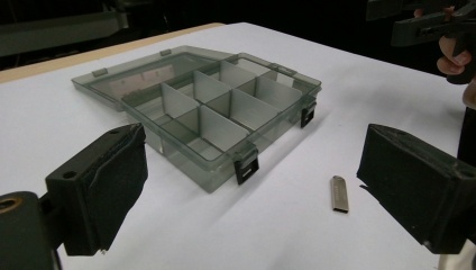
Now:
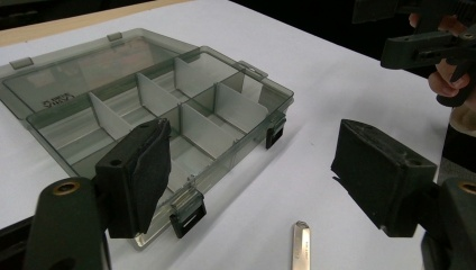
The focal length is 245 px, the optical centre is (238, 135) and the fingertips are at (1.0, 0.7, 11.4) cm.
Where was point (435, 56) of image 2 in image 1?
[434, 32]
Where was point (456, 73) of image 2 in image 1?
[456, 47]
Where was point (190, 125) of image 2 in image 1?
[239, 106]
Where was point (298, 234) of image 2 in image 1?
[335, 184]
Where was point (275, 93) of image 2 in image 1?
[305, 85]
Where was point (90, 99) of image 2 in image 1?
[161, 90]
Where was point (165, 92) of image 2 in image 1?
[218, 82]
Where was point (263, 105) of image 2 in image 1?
[297, 89]
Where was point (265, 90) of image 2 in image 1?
[296, 83]
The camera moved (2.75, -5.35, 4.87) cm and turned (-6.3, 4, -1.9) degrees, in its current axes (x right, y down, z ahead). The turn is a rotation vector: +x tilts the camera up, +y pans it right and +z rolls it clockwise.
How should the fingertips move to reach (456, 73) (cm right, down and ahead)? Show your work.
In image 1: (456, 47)
Lens distortion: small
With the camera's turn undone = (456, 47) rotated by (6.3, -4, 1.9) degrees = (439, 29)
Shift in y = 29 - 73 = -44 px
Pixels from centre = 29 - 135 = -106 px
Depth = (focal length · move down - pixels from centre · move ahead) / shift = (245 · (-5.35) - (-106) · 4.87) / (-44) = (-1310.75 - (-516.22)) / (-44) = -794.53 / (-44) = 18.1 cm
Right of the camera ≈ 16.3 cm
Down from the camera ≈ -4.6 cm
From the fingertips = (right, down, depth) - fingertips = (16.3, -4.6, 18.1) - (1.0, 0.7, 11.4) = (15.3, -5.3, 6.7) cm
If I closed now, would that point be between the fingertips? no
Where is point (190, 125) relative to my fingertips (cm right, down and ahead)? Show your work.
In image 1: (239, 106)
Lens distortion: small
With the camera's turn undone = (239, 106) rotated by (6.3, -4, 1.9) degrees = (223, 78)
Shift in y = 78 - 125 = -47 px
Pixels from centre = 78 - 135 = -57 px
Depth = (focal length · move down - pixels from centre · move ahead) / shift = (245 · (-5.35) - (-57) · 4.87) / (-47) = (-1310.75 - (-277.59)) / (-47) = -1033.16 / (-47) = 22.0 cm
Right of the camera = (x - centre x) · depth / focal length = (190 - 238) · 22.0 / 245 = -4.3 cm
Down from the camera = (y - centre y) · depth / focal length = (125 - 135) · 22.0 / 245 = -0.9 cm
From the fingertips = (right, down, depth) - fingertips = (-4.3, -0.9, 22.0) - (1.0, 0.7, 11.4) = (-5.3, -1.6, 10.6) cm
If I closed now, would that point be between the fingertips? no
